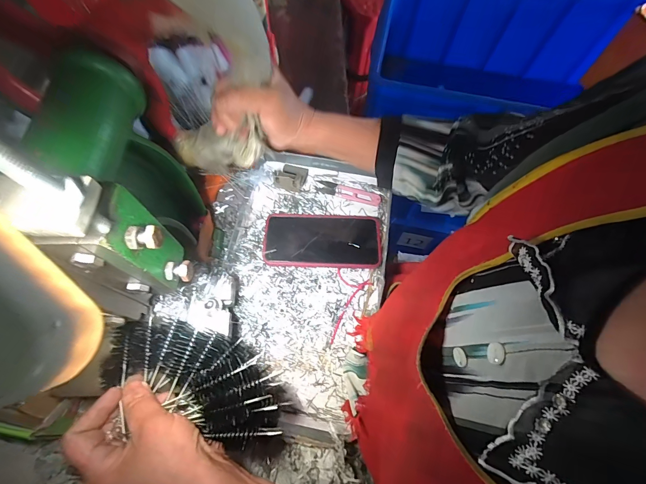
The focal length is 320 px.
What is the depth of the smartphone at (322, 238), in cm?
44.8
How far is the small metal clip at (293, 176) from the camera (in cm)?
48.4
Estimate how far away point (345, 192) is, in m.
0.489
